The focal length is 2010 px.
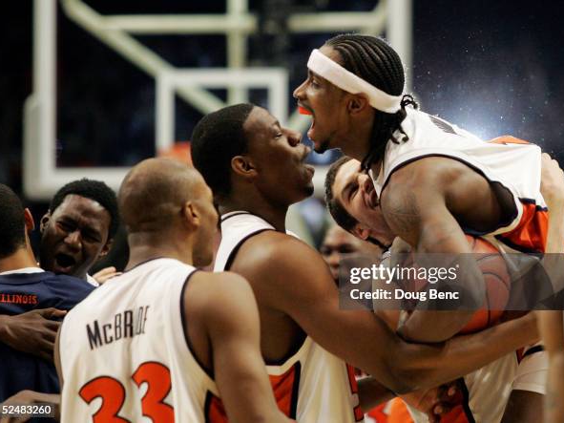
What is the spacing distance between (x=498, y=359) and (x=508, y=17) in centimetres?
323

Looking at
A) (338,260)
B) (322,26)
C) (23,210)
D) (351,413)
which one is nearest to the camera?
(351,413)

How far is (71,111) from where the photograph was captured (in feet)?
50.3

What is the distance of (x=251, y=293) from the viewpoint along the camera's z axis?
5.23 meters

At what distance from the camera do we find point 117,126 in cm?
1542

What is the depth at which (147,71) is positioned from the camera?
15518mm

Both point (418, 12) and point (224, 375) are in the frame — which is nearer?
point (224, 375)

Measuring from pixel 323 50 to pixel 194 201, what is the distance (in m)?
0.98

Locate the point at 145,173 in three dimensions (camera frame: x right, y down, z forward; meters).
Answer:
(-0.38, -0.11, 5.68)

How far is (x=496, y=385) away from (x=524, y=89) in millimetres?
2199

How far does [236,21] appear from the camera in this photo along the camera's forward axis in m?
14.9

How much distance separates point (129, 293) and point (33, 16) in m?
11.3

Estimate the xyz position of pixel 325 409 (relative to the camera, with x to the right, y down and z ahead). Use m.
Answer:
(0.13, 0.60, 6.16)

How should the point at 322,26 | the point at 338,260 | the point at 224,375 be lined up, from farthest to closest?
1. the point at 322,26
2. the point at 338,260
3. the point at 224,375

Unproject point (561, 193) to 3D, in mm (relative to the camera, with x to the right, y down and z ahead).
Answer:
(878, -57, 6322)

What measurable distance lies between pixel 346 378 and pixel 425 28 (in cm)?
388

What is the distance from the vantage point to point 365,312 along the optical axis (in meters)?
6.03

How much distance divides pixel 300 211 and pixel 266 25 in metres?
1.38

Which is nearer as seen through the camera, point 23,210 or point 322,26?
point 23,210

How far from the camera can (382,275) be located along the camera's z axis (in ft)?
21.7

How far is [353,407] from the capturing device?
6324 mm

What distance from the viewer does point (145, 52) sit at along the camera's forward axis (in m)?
15.4

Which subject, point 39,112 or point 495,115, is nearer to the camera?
point 495,115
